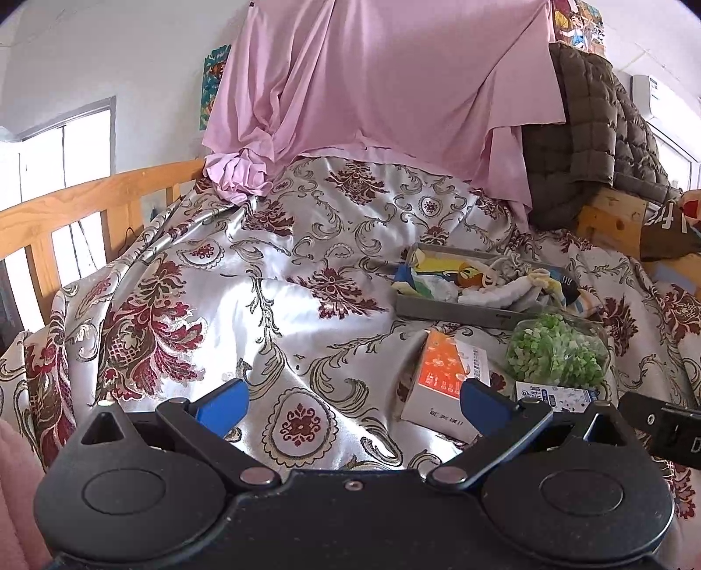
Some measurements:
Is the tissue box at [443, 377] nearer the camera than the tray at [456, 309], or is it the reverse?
The tissue box
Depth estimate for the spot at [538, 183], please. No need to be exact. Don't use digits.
Eighty-five centimetres
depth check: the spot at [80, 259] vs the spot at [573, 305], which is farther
The spot at [80, 259]
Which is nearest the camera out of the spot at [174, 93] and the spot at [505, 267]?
The spot at [505, 267]
